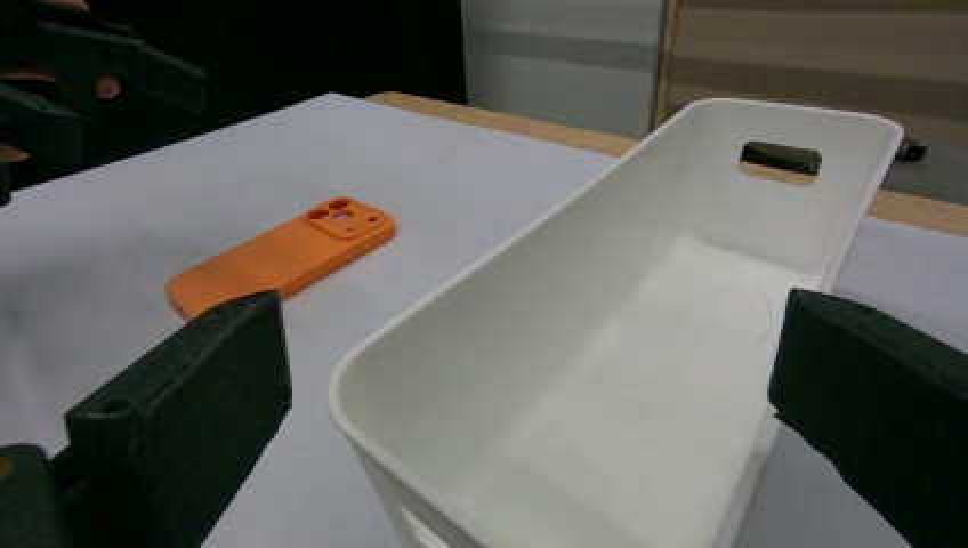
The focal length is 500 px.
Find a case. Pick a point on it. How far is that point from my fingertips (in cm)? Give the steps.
Where the fingertips would meet: at (522, 302), depth: about 11.2 cm
Case: at (279, 259), depth: about 34.0 cm
Forward = object depth - fingertip depth = 34.0 - 11.2 = 22.8 cm
Right of the fingertips: about -14.8 cm
Down from the fingertips: about -1.6 cm
Total distance = sqrt(forward^2 + right^2 + down^2) = sqrt(22.8^2 + (-14.8)^2 + (-1.6)^2) = 27.2 cm
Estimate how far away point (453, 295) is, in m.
0.158
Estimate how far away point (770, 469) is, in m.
0.198
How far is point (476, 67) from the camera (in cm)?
171.1
